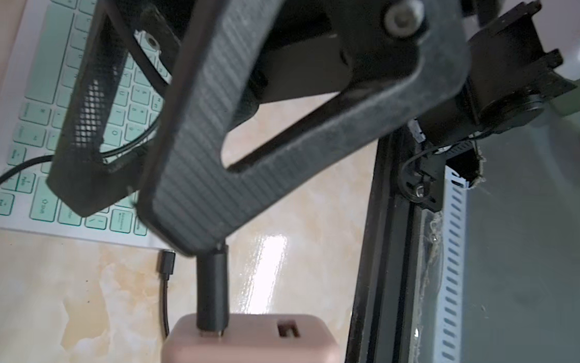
Depth estimate for the surface at (450, 143), please.

16.3 in

Is the surface at (82, 133) less than 1.8 in out from the lens? Return a boolean.

false

What is the distance between the camera and the surface at (244, 211)?

2.7 in

From where this photo was taken, how far away is the surface at (249, 335)?

2.9 in

what is distance of the surface at (161, 127) to the camera

2.4 in

Distance from the surface at (244, 211) to the surface at (82, 133)?

2.3 in

Less than 2 in between the lens and the surface at (355, 109)? Return a boolean.

false

What's the range from the camera to the surface at (223, 244)?

3.1 in

